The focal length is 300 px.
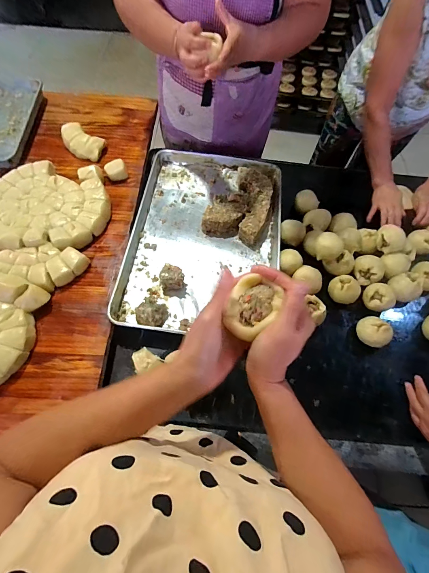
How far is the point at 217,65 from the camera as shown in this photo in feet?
2.104

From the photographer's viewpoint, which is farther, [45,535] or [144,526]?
[144,526]

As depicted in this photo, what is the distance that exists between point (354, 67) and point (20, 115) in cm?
115.7

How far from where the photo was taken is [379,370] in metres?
0.728

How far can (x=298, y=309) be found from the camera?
316 millimetres

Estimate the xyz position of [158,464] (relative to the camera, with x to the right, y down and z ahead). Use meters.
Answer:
(-0.051, 0.161, 0.273)

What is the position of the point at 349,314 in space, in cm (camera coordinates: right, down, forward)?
(34.7, 7.1, 77.6)

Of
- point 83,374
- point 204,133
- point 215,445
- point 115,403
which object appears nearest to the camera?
point 115,403

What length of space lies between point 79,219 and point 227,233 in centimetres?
41.1

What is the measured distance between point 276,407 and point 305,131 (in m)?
2.302

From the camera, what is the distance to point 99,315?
2.351 ft

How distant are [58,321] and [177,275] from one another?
298 mm

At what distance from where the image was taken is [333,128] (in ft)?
3.908

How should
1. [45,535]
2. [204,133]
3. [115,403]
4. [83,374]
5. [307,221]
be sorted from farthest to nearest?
1. [204,133]
2. [307,221]
3. [83,374]
4. [115,403]
5. [45,535]

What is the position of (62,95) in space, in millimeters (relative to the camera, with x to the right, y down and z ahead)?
(-558, -699, 1108)

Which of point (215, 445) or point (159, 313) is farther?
point (159, 313)

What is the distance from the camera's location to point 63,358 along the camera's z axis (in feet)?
2.176

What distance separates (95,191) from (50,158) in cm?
30.2

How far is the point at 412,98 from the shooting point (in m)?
0.854

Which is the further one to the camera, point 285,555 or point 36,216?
point 36,216

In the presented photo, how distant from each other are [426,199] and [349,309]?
452 millimetres

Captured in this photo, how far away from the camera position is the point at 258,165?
1.003 metres

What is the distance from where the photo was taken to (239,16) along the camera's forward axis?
73.6 cm
